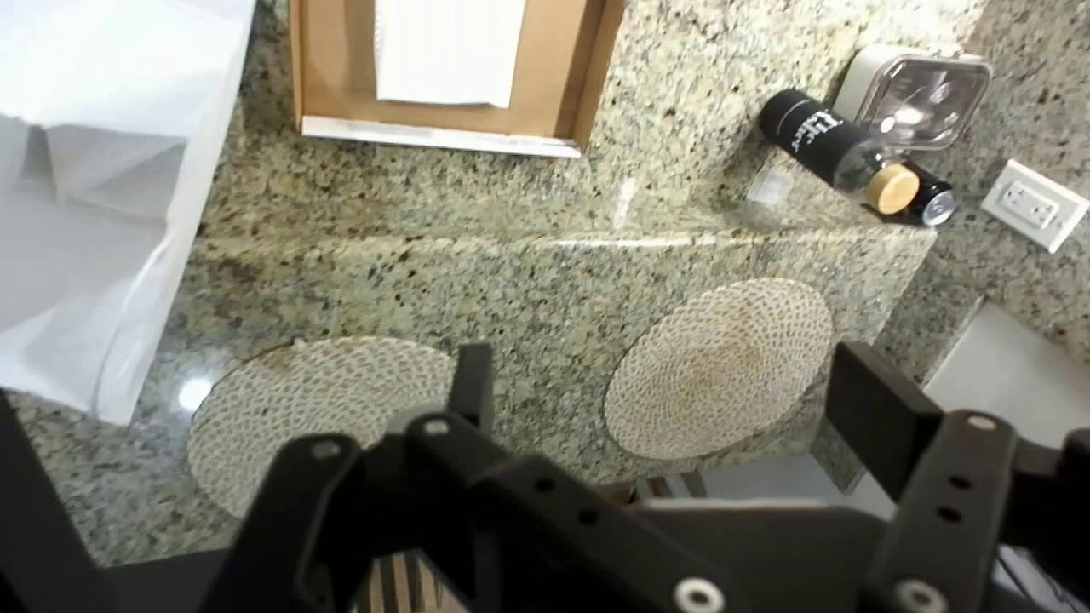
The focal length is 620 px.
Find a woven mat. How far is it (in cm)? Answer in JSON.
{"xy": [719, 370], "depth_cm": 94.4}
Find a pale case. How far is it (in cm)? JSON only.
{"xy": [924, 98], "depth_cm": 81.7}
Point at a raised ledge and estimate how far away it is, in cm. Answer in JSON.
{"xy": [528, 316], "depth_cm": 76.8}
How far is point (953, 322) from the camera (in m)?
0.892
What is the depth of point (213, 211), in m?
0.669
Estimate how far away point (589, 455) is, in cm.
98.0
